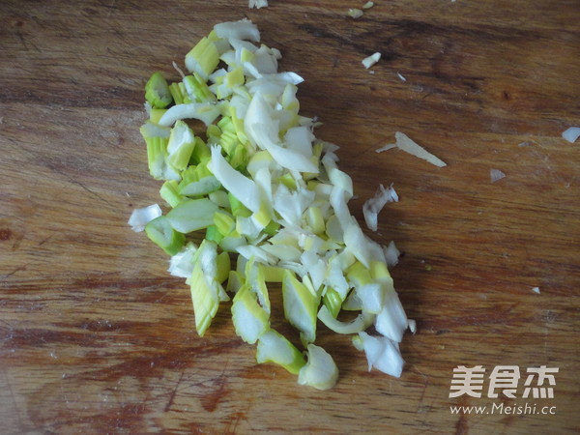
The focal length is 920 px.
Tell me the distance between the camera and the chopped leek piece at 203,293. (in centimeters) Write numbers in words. Thirty-two centimetres
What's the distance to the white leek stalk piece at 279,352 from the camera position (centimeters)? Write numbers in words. Thirty-one centimetres
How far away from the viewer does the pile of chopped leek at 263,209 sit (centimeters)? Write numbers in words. Thirty-three centimetres
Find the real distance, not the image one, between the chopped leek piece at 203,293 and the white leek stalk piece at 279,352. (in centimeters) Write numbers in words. Three centimetres
